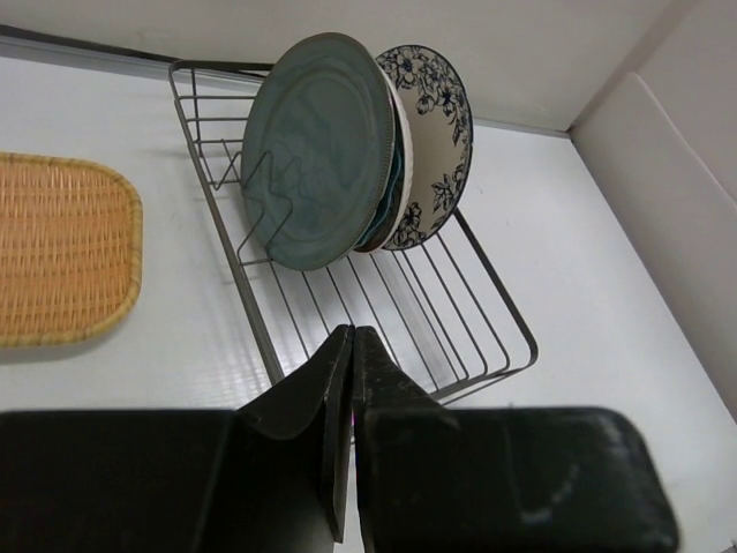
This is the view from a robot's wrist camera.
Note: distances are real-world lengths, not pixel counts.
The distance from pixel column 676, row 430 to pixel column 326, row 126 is 60.8 cm.
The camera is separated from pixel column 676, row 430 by 60.7 cm.
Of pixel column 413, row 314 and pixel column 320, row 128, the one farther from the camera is pixel column 413, row 314.
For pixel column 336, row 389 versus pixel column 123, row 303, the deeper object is pixel column 123, row 303.
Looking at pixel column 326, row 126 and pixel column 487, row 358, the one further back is pixel column 487, row 358.
